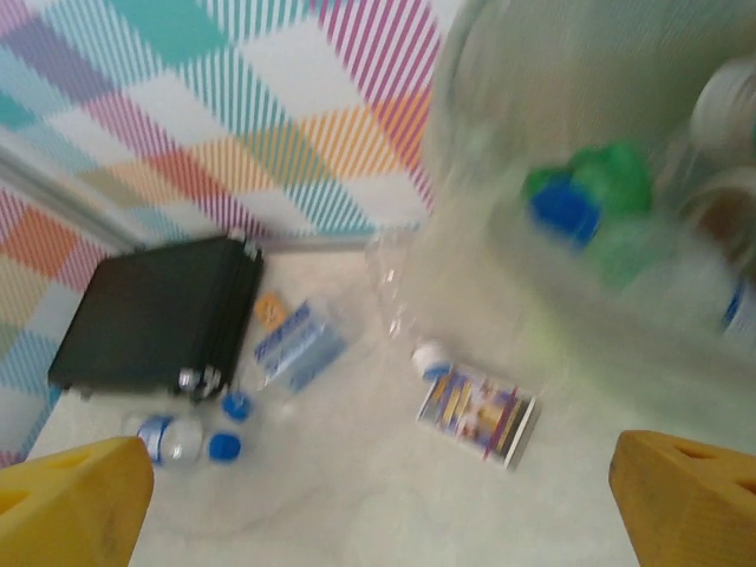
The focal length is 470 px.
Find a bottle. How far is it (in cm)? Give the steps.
Pixel: (723, 121)
Edges: (722, 66), (722, 163)
Size in pixels = 163 − 66 = 97 px
Actual size ≈ 4.5 cm
Depth = focal length × actual size ÷ size in pixels = 470 × 4.5 ÷ 97 = 21.8 cm
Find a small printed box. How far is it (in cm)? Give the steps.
Pixel: (484, 414)
Edges: (433, 386), (525, 436)
Size in pixels = √((525 − 433)² + (436 − 386)²) = 105 px
Actual size ≈ 8.7 cm
Depth = focal length × actual size ÷ size in pixels = 470 × 8.7 ÷ 105 = 38.9 cm
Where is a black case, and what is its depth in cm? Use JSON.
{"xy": [161, 319], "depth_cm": 56.5}
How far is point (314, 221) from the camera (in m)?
0.618
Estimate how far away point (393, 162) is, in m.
0.472
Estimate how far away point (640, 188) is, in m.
0.211
